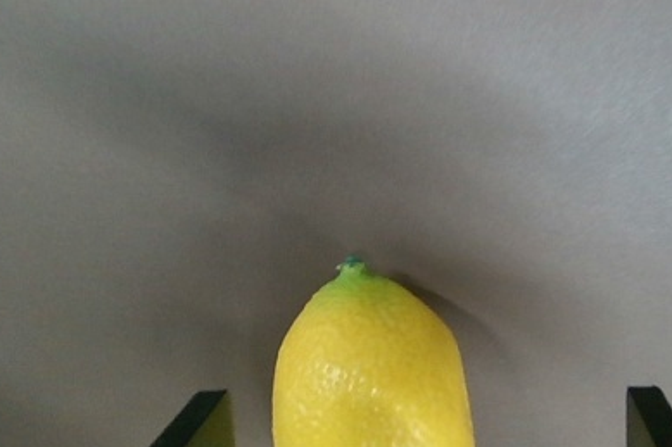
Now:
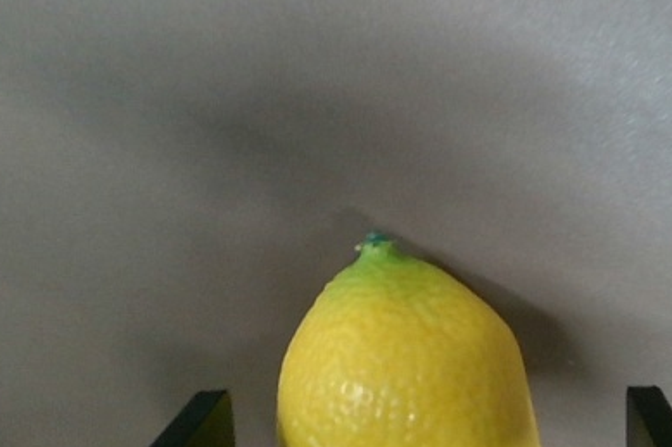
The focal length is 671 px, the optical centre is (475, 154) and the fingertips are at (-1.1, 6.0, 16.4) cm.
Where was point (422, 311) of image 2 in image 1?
[385, 315]
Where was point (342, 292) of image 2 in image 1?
[326, 300]
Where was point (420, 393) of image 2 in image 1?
[381, 373]
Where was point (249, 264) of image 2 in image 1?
[246, 255]
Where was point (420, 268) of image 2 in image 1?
[385, 284]
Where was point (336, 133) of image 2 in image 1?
[321, 152]
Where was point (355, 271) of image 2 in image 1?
[335, 285]
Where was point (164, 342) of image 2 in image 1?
[168, 318]
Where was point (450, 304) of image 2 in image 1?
[405, 311]
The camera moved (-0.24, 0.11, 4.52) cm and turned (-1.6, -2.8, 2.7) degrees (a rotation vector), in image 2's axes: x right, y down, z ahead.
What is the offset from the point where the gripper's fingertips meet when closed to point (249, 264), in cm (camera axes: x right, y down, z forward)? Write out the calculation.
In image 1: (246, 255)
Lens distortion: small
With the camera's turn undone = (246, 255) rotated by (1.6, 2.8, -2.7) degrees = (287, 244)
Parallax in x = 287 - 249 = 38 px
Pixels from centre = 287 - 475 = -188 px
Depth = (focal length * move right - pixels from centre * move ahead) / parallax = (671 * (-0.24) - (-188) * 4.52) / 38 = (-161.04 - (-849.76)) / 38 = 688.72 / 38 = 18.1 cm
Right of the camera = (x - centre x) * depth / focal length = (249 - 475) * 18.1 / 671 = -6.1 cm
Down from the camera = (y - centre y) * depth / focal length = (264 - 154) * 18.1 / 671 = 3.0 cm
From the fingertips = (right, down, depth) - fingertips = (-6.1, 3.0, 18.1) - (-1.1, 6.0, 16.4) = (-5.0, -3.0, 1.7) cm
If I closed now, would that point be between the fingertips? no
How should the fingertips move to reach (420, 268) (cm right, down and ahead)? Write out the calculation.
In image 1: (385, 284)
Lens distortion: small
With the camera's turn undone = (385, 284) rotated by (1.6, 2.8, -2.7) degrees = (424, 267)
Parallax in x = 424 - 420 = 4 px, too small to triangulate
Depth ~ 16.4 cm
Right of the camera = (x - centre x) * depth / focal length = (420 - 475) * 16.4 / 671 = -1.3 cm
Down from the camera = (y - centre y) * depth / focal length = (268 - 154) * 16.4 / 671 = 2.8 cm
From the fingertips = (right, down, depth) - fingertips = (-1.3, 2.8, 16.4) - (-1.1, 6.0, 16.4) = (-0.2, -3.2, 0.0) cm
If I closed now, would that point be between the fingertips? no
